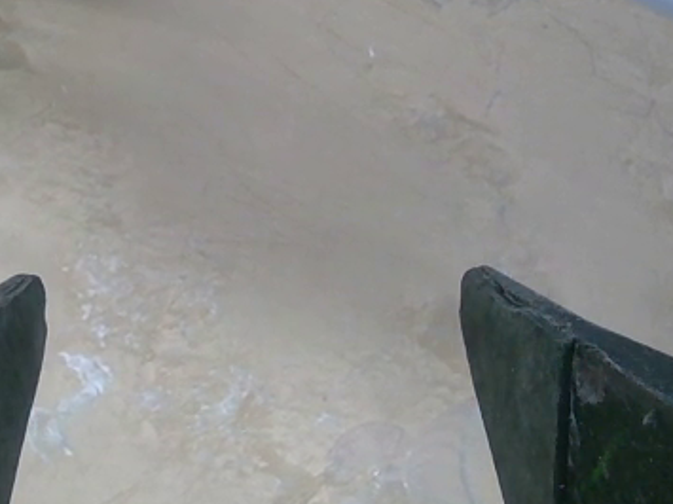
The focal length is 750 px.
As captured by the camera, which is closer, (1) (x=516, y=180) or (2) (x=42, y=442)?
(2) (x=42, y=442)

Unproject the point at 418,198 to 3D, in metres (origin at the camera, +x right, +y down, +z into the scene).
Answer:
(0.051, -0.035, 0.483)

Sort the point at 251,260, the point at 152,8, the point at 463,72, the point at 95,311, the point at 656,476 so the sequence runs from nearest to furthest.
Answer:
the point at 656,476, the point at 95,311, the point at 251,260, the point at 152,8, the point at 463,72

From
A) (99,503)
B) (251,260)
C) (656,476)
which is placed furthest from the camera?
(251,260)

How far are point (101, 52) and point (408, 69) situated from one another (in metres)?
0.21

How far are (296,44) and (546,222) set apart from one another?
0.664 feet

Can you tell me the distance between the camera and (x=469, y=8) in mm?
540

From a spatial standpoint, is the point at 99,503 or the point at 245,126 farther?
the point at 245,126

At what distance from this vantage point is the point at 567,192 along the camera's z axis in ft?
1.67

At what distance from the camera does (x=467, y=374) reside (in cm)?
45.4

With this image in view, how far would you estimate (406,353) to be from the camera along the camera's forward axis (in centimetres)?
45.0

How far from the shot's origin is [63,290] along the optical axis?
16.45 inches

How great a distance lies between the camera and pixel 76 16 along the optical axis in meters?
0.47

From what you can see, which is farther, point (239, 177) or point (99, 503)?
point (239, 177)

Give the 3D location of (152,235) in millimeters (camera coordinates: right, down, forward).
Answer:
(-111, -10, 439)

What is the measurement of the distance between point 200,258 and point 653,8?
0.39 m

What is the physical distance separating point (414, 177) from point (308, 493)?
205 millimetres

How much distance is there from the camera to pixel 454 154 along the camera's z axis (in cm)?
49.8

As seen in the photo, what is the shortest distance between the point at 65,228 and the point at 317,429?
7.38 inches

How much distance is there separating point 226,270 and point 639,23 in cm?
36.3

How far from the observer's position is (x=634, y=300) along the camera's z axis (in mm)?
492

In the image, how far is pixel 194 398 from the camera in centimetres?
41.6

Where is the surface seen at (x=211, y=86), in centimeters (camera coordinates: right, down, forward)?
(-8.2, -10.9, 47.8)
